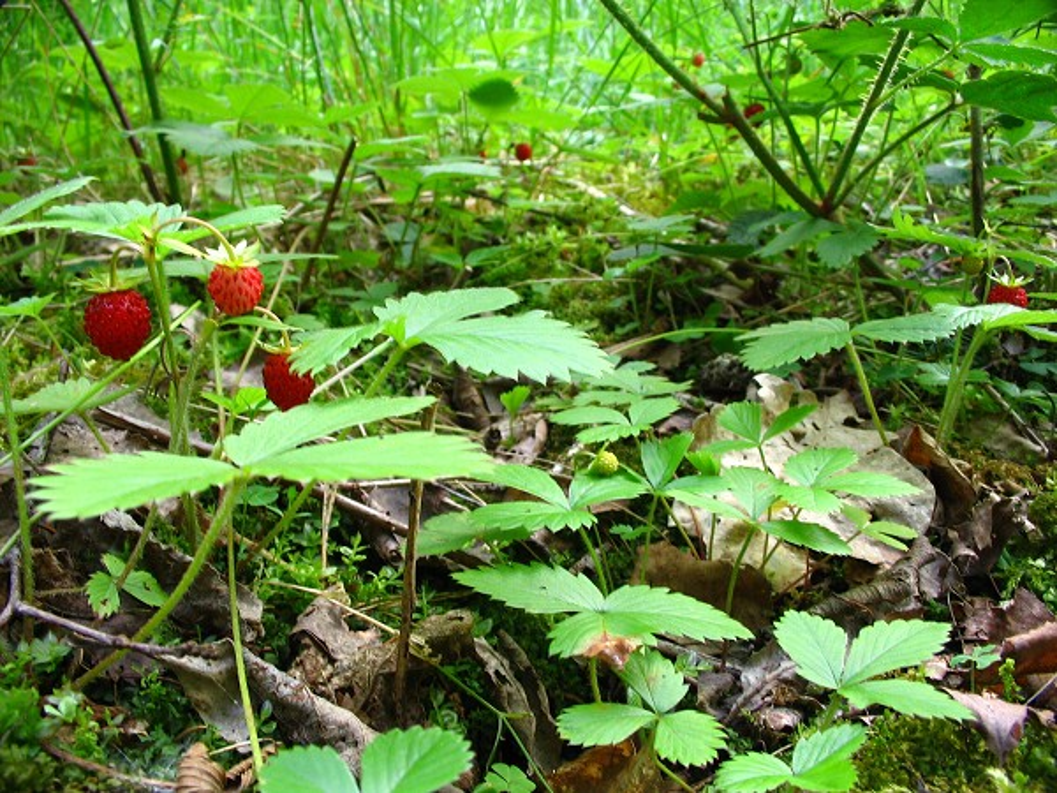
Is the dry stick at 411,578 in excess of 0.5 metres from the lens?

No

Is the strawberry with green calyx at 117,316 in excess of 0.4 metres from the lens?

No

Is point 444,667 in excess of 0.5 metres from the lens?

No

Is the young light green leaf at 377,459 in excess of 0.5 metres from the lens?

No

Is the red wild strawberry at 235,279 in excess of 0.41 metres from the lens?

No

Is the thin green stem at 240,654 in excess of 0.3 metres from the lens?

No

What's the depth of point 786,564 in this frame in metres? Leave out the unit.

0.334

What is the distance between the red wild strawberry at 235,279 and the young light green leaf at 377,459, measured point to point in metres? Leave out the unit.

0.067

